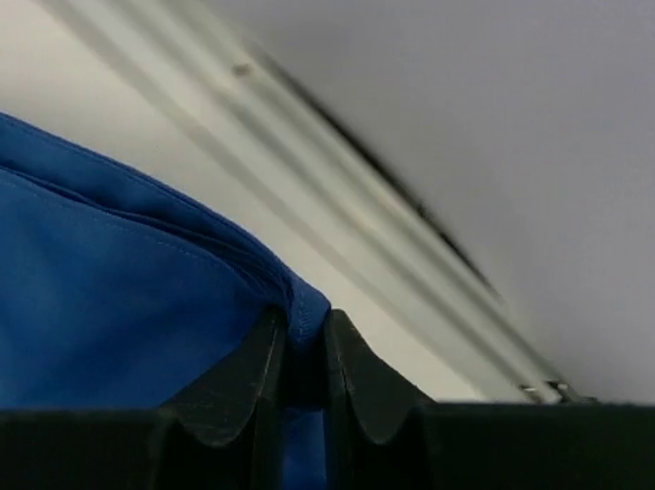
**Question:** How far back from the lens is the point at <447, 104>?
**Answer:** 11.3 inches

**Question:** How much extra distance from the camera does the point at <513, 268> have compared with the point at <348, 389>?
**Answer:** 11.4 inches

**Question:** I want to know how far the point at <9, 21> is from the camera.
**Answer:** 10.3 inches

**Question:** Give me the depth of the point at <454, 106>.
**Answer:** 11.2 inches

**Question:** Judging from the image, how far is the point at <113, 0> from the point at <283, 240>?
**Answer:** 6.3 inches

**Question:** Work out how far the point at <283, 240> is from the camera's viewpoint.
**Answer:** 12.4 inches

